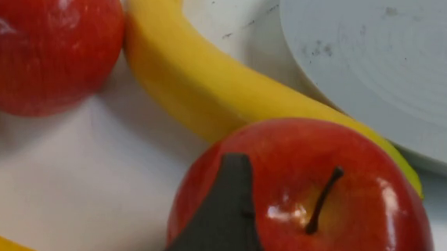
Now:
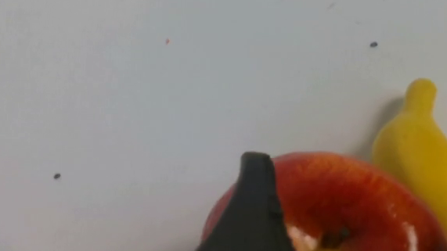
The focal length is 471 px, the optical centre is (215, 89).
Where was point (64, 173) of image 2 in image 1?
out of view
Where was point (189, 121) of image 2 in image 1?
out of view
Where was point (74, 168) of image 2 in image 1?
out of view
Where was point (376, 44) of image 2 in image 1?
out of view
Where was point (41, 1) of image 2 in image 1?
out of view
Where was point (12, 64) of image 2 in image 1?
out of view
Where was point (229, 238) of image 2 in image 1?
on the gripper
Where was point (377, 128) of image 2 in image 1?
out of view
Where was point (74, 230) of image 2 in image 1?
out of view
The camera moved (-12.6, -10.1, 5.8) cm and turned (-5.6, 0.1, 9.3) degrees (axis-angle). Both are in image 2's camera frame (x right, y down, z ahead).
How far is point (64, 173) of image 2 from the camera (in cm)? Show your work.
Same point in image 1: out of view, so can't triangulate
Depth by eye ≈ 23.2 cm
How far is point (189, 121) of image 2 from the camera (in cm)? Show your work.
Same point in image 1: out of view, so can't triangulate
Depth by eye ≈ 24.1 cm
